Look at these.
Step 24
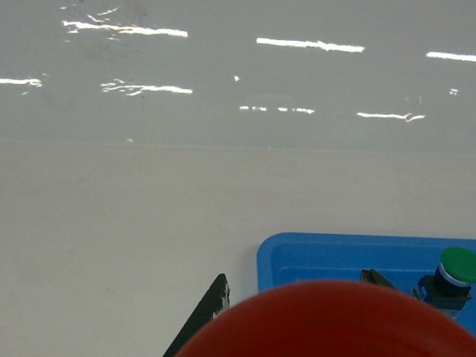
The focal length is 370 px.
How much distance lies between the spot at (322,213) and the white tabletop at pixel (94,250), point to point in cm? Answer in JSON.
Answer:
{"result_cm": 26.4}
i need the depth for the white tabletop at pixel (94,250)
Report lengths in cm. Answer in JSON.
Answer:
{"result_cm": 38.6}
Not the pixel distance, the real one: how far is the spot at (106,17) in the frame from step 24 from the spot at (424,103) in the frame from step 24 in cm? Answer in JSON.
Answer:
{"result_cm": 47.8}
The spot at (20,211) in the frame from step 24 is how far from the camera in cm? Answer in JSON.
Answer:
{"result_cm": 42.6}
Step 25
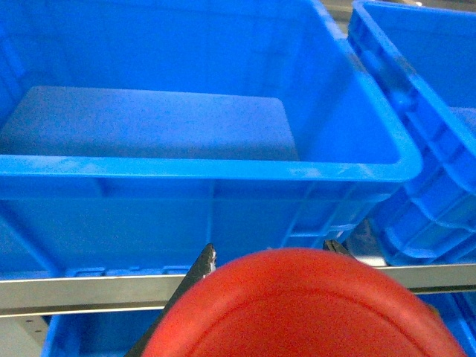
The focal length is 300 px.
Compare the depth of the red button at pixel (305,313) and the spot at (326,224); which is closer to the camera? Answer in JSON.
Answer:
{"result": "red button at pixel (305,313)"}
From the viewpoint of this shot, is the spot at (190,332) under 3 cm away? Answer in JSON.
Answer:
{"result": false}
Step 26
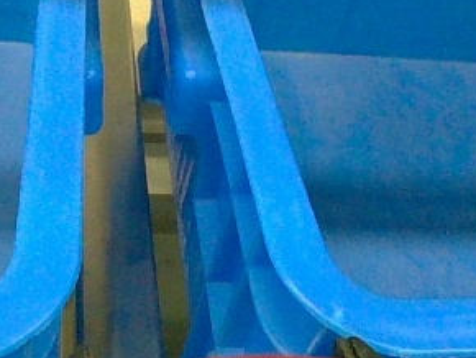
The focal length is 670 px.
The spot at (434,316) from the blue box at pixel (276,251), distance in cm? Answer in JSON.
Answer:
{"result_cm": 3.7}
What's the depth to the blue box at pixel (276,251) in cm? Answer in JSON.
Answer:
{"result_cm": 15.6}
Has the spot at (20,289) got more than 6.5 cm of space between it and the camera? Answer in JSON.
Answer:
{"result": true}
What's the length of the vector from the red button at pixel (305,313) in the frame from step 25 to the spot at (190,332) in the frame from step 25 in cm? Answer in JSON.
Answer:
{"result_cm": 2.4}
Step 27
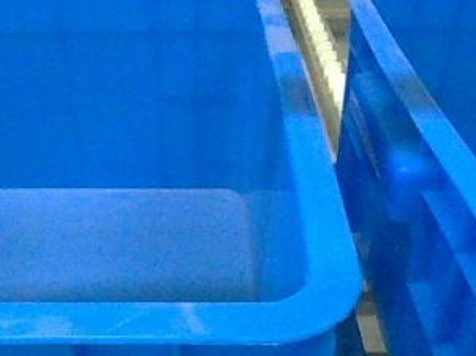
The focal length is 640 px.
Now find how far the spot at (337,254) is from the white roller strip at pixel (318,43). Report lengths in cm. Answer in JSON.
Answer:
{"result_cm": 63.1}
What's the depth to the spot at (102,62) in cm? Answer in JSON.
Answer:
{"result_cm": 44.2}
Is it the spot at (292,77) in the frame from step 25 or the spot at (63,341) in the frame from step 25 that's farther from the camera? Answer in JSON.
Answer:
{"result": "spot at (63,341) in the frame from step 25"}
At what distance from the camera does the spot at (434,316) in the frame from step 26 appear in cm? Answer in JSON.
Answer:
{"result_cm": 15.2}
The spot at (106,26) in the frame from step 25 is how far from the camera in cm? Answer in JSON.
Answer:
{"result_cm": 39.7}
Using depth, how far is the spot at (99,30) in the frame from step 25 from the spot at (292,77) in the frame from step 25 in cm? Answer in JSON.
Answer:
{"result_cm": 27.4}
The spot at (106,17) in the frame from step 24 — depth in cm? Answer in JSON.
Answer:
{"result_cm": 50.6}
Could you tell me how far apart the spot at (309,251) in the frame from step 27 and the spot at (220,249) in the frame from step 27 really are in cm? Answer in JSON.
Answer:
{"result_cm": 25.8}
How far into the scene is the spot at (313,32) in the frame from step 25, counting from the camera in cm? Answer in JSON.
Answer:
{"result_cm": 37.3}
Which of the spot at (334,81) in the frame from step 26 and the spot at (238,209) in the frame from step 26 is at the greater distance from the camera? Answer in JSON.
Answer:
{"result": "spot at (334,81) in the frame from step 26"}
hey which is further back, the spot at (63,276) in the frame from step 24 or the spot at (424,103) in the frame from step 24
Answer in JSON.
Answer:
{"result": "spot at (424,103) in the frame from step 24"}
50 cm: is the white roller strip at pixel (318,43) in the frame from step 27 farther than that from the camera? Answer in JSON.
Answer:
{"result": true}
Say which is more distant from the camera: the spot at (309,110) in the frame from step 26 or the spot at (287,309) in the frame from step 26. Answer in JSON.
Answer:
{"result": "spot at (309,110) in the frame from step 26"}
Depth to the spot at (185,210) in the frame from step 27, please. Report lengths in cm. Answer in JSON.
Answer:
{"result_cm": 47.8}
